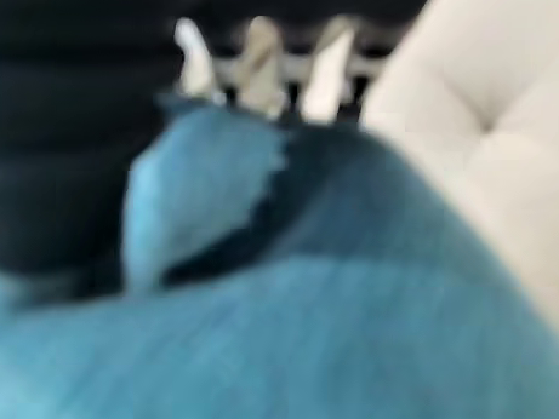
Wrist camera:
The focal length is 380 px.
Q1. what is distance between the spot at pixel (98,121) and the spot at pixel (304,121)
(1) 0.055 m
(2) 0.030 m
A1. (1) 0.055 m

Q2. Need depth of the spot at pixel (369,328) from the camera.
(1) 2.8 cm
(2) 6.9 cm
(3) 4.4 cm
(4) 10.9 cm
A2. (2) 6.9 cm

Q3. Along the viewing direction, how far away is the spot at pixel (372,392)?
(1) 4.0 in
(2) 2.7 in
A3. (2) 2.7 in

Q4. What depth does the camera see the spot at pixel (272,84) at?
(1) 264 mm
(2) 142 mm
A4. (2) 142 mm

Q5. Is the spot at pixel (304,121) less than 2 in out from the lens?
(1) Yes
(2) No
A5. (2) No

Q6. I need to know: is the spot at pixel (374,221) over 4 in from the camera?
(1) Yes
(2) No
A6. (2) No

